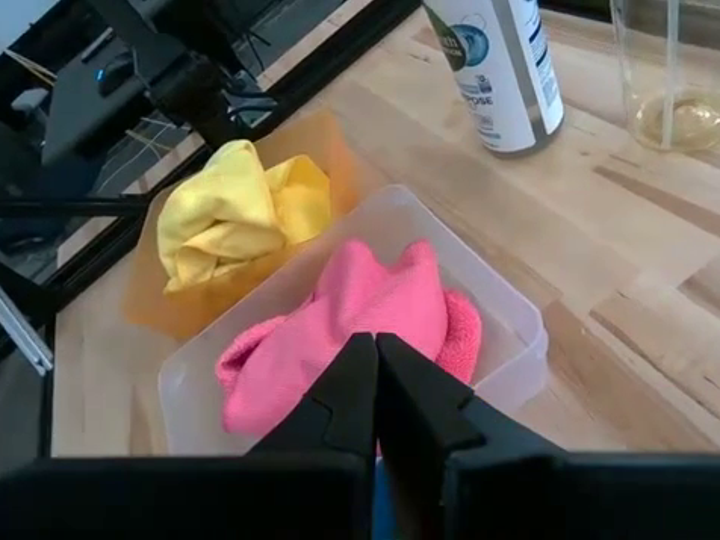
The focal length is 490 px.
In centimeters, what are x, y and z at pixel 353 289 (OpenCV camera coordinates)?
(-0.5, 1.4, 34.1)

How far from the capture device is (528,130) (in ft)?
1.37

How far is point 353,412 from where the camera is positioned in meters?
0.07

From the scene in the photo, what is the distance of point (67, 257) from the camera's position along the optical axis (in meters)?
0.76

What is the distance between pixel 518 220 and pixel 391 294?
142 mm

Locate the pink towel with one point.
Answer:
[354,324]

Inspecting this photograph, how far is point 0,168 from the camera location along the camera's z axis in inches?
85.45

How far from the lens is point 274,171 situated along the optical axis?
482 mm

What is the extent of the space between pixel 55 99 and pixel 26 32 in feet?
7.13

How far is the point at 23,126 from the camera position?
7.403ft

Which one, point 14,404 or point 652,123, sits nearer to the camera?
point 652,123

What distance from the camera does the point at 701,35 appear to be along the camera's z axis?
0.985ft

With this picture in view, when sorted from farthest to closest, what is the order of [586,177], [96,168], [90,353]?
[96,168], [90,353], [586,177]

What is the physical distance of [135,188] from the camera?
2.652 ft

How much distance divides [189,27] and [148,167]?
28.3cm

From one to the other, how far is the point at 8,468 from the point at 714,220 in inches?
28.33

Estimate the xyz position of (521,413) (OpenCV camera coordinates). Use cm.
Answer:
(10.2, 9.2, 31.9)

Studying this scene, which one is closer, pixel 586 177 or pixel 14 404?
pixel 586 177
